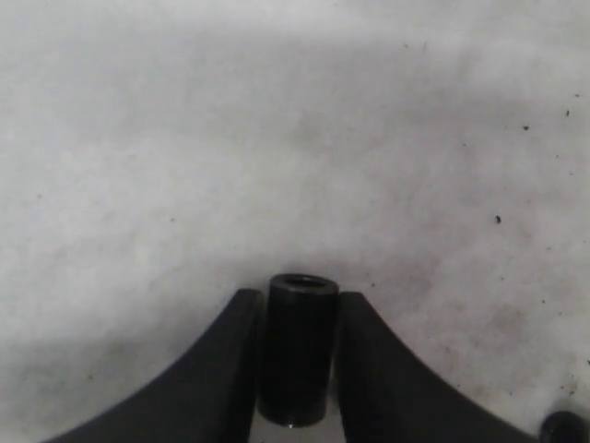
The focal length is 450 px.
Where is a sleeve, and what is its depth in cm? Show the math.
Location: (297, 370)
Opposite edges: (262, 347), (332, 355)
Size in the image = sqrt((332 - 262)**2 + (355 - 347)**2) = 70 px
Real size ~ 1.7 cm
Distance from the camera = focal length * real size / size in the image = 450 * 1.7 / 70 = 10.9 cm
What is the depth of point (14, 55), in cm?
10.4
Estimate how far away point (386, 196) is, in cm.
12.6
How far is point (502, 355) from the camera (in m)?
0.138
